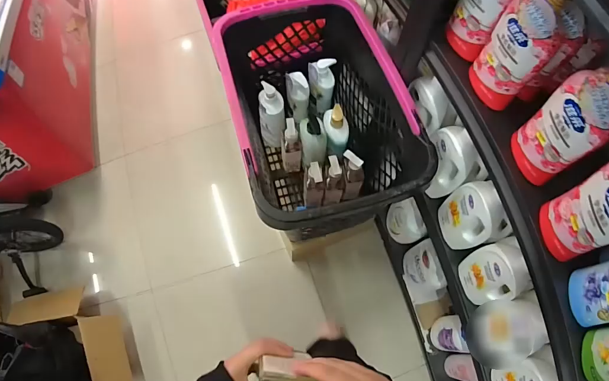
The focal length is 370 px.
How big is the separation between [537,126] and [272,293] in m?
1.044

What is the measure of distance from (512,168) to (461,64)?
0.690ft

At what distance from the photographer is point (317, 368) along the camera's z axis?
0.994 feet

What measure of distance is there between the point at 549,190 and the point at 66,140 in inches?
55.08

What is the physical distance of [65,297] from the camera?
101.7 centimetres

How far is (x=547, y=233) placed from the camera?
46.7 cm

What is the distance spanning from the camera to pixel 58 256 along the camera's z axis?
1.135 meters

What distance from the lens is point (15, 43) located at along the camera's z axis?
79.3cm

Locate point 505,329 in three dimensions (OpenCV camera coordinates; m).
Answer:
(0.443, 0.295, 0.664)

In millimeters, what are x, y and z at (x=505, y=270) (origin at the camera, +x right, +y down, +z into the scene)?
(401, 153, 630)

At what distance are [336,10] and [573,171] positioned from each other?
0.681 m

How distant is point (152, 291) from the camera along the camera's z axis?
1200mm

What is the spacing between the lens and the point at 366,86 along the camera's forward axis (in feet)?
2.993

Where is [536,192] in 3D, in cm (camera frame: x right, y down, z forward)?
(37.9, 0.1, 50.6)

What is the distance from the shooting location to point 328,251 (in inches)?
52.04

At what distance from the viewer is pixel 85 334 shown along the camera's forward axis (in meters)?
0.940
